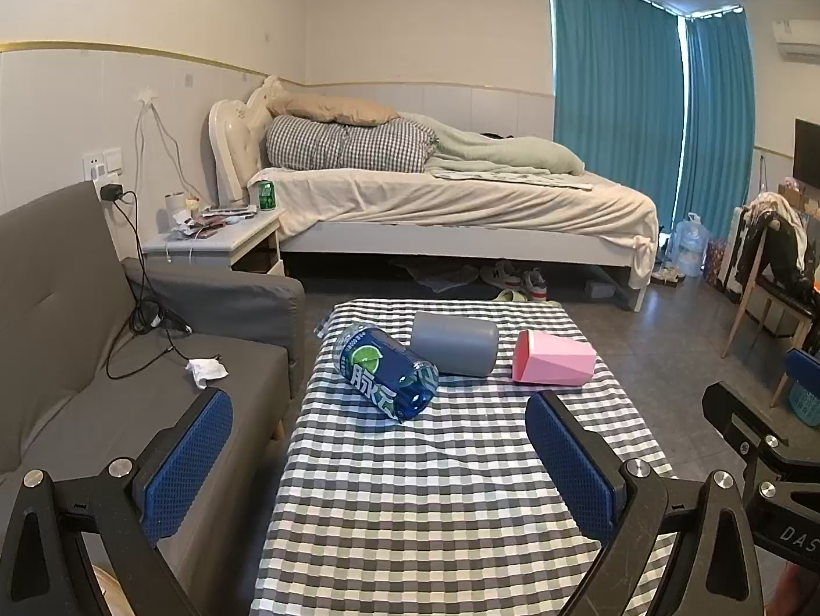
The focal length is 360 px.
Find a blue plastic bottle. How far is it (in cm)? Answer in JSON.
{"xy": [385, 372], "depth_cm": 34.7}
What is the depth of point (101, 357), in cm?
69.6
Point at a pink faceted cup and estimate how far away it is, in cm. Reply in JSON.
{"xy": [552, 358], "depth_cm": 37.1}
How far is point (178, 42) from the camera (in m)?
1.023
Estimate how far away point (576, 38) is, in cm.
218.6
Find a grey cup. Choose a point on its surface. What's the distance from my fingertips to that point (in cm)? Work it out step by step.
Where the fingertips would meet: at (377, 383), depth ≈ 13.1 cm
Grey cup: at (455, 344), depth ≈ 40.1 cm
Forward = object depth - fingertip depth = 40.1 - 13.1 = 27.0 cm
Right of the fingertips ≈ 8.8 cm
Down from the fingertips ≈ 2.7 cm
Distance = √(forward² + right² + down²) = √(27.0² + 8.8² + 2.7²) = 28.5 cm
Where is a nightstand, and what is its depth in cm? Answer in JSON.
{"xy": [216, 241], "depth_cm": 105.6}
